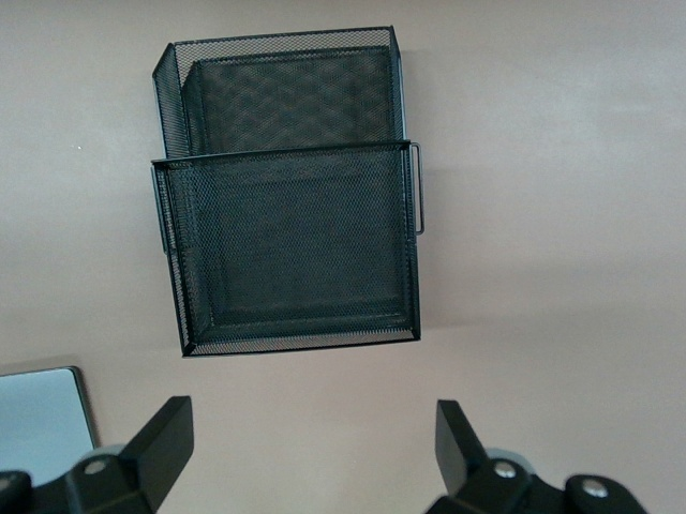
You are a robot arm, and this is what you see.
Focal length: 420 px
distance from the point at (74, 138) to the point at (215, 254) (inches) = 9.4
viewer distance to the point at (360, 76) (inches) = 20.6
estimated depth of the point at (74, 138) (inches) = 21.1
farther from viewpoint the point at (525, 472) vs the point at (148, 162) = point at (148, 162)
